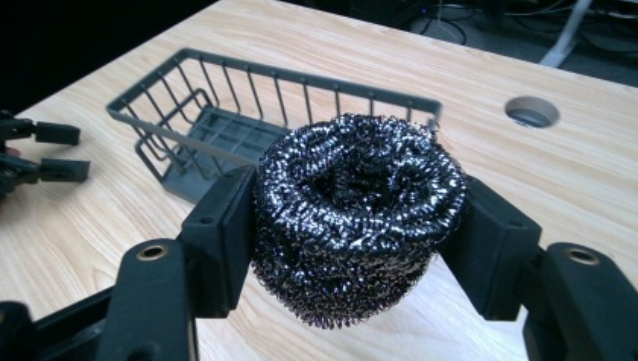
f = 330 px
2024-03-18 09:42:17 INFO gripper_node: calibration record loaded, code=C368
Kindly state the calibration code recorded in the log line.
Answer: The recorded calibration code is C368.
How far away does the point at [183, 193] sit from the point where this was shot (inches)? Answer in JSON.
Answer: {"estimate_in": 12.1}
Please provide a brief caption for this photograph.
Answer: Robotic gripper holding a metal scourer
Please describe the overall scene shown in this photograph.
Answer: A black gripper holds a shiny, coiled metal scourer above a table with a light wood-grain surface. Behind it rests a dark grey wire basket, and a round hole is visible in the tabletop to the right. Part of another black gripper appears at the left edge, and cables can be seen on the floor in the background.
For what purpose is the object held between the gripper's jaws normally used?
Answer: It is normally used for scrubbing stubborn residue from pots, pans and other hard surfaces.
